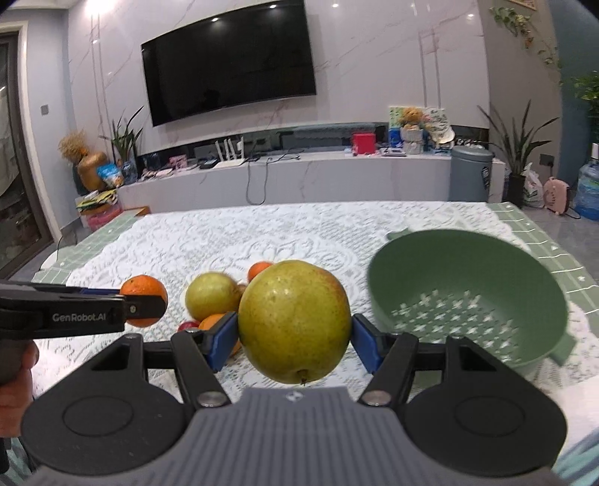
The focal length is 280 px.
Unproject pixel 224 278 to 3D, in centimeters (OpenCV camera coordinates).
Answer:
(-7.8, 2.9, 30.3)

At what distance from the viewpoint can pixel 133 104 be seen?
70.07 inches

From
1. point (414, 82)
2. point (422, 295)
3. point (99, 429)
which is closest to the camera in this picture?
point (99, 429)

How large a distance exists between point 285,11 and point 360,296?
1.818m

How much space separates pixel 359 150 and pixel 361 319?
5.475 ft

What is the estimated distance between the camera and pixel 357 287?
35.6cm

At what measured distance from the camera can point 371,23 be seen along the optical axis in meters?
1.300

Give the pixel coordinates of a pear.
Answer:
(295, 322)

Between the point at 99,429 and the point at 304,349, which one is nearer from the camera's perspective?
the point at 99,429

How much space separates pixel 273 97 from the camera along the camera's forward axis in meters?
1.589

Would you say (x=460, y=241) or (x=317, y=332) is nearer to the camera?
(x=317, y=332)

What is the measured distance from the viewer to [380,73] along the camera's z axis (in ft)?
4.833

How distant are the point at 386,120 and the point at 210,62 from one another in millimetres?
1238

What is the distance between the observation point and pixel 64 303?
0.104 m

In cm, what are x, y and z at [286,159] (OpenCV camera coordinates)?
(-5.1, -57.7, 167.7)

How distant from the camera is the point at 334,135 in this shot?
5.820 feet

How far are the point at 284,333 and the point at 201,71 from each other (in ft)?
6.562

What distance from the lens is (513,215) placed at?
0.482m

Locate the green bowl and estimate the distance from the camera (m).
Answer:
(468, 262), 0.285 m
